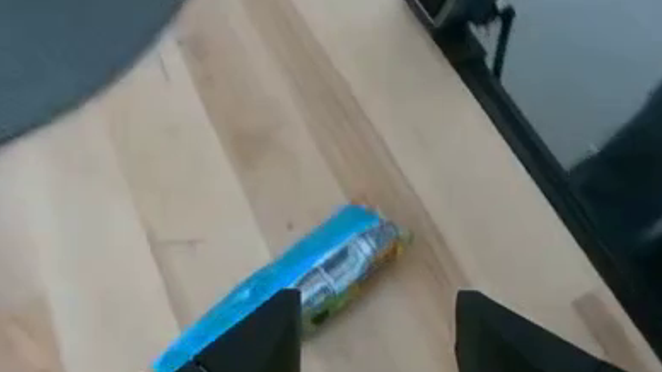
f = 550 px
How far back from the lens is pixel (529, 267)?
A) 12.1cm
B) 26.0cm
B)
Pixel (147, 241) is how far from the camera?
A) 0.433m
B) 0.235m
B)
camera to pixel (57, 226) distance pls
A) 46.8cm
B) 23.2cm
B)
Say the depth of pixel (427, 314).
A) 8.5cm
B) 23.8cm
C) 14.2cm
B)
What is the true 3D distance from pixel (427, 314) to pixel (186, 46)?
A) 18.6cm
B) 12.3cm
A)
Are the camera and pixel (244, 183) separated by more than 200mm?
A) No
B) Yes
B)
